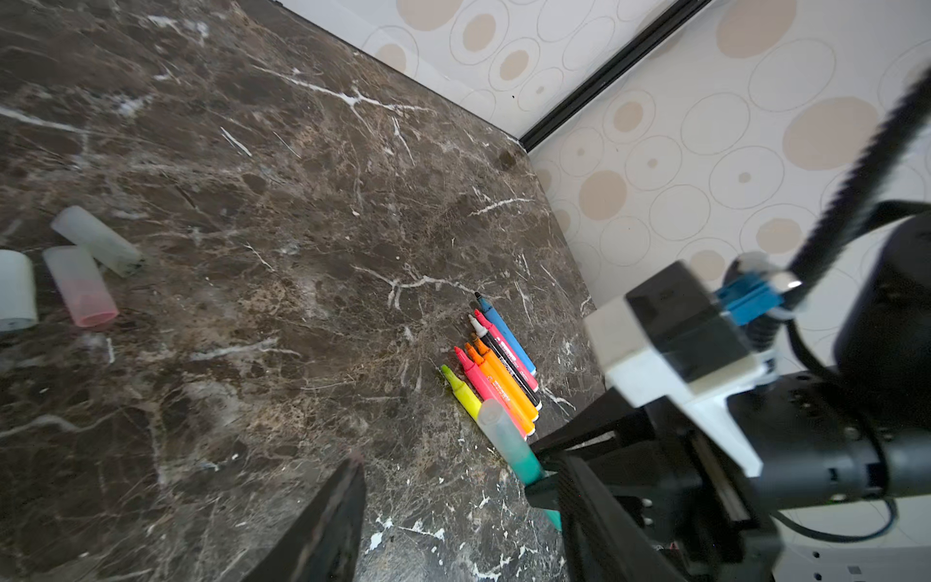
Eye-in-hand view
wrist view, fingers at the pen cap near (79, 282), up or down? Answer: up
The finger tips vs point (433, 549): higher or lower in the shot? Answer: higher
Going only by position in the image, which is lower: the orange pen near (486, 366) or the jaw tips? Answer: the jaw tips
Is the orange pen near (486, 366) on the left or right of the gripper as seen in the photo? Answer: right
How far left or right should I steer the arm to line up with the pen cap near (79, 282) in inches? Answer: left: 7.3
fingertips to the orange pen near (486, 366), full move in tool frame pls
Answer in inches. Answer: right: 1.1 / down: 5.4 / forward: 8.4
